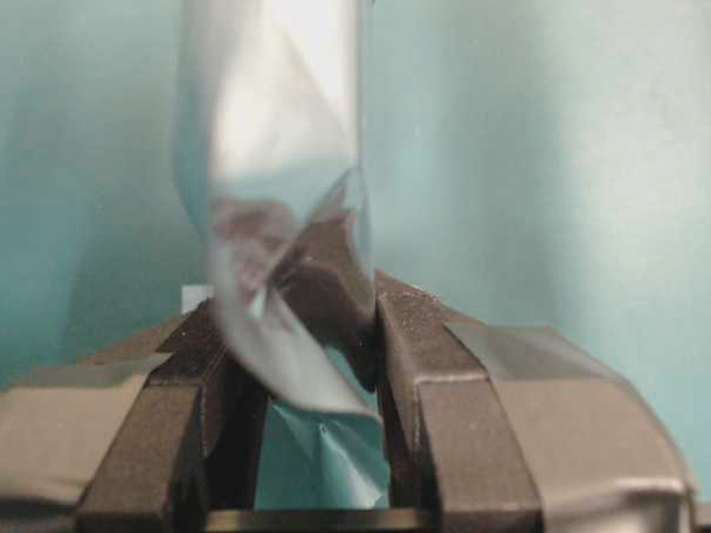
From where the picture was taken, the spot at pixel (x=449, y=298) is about 18.5 centimeters away.
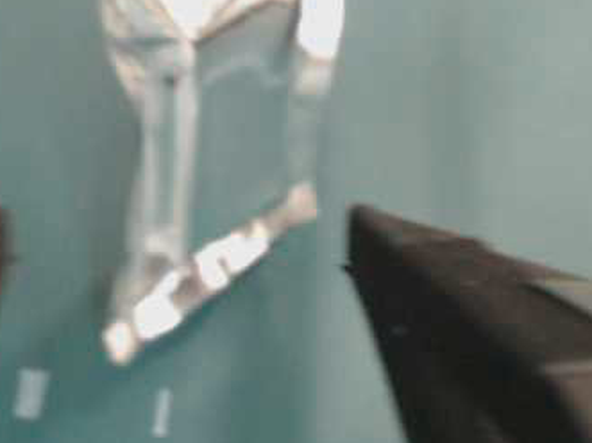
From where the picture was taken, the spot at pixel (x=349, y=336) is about 41.9 centimeters away.
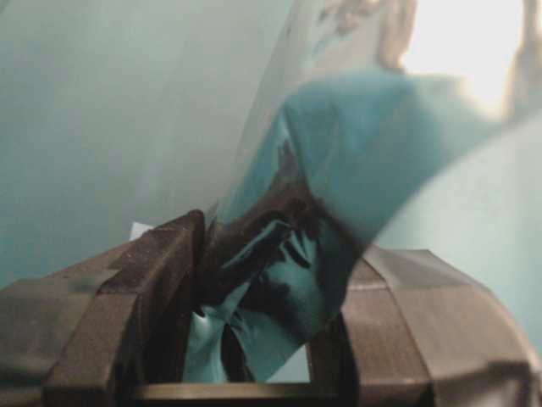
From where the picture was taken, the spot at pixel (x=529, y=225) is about 20.3 centimeters away.
